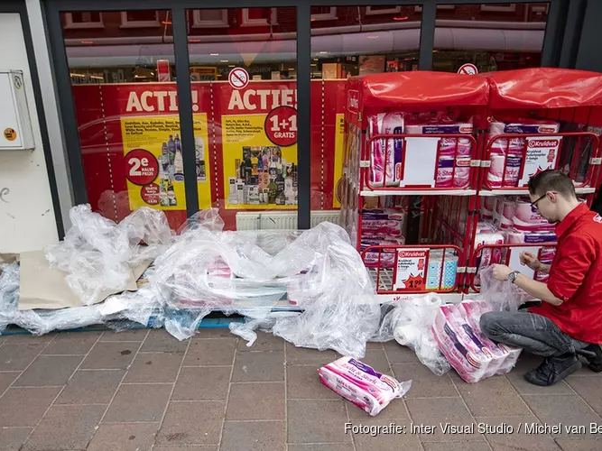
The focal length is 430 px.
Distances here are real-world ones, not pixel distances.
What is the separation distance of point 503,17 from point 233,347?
396cm

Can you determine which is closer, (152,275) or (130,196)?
(152,275)

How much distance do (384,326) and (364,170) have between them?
1266mm

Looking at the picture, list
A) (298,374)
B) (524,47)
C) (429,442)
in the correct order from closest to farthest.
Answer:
(429,442) < (298,374) < (524,47)

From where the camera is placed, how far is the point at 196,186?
4550 mm

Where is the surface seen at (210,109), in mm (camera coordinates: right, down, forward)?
(-951, -1223, 4543)

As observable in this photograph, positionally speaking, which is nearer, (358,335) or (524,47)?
(358,335)

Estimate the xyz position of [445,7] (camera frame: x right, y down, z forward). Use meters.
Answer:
(1.37, -2.06, 4.05)

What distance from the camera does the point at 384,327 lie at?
136 inches

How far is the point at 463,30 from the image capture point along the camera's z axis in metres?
4.17

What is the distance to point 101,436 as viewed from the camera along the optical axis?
251 centimetres

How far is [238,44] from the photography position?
438 centimetres

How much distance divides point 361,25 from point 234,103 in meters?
1.50

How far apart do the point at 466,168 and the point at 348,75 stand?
173 cm

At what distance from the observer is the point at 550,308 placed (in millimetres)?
2959

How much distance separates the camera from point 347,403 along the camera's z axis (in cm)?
274

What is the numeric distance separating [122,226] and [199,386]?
74.9 inches

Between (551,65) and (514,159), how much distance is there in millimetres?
1466

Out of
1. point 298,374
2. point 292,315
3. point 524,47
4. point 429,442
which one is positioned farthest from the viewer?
point 524,47

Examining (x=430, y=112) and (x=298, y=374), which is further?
(x=430, y=112)

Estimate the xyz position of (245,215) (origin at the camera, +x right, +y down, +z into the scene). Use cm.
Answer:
(-63, -12, 486)

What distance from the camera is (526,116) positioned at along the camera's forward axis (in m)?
4.03

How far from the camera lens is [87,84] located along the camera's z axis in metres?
4.44
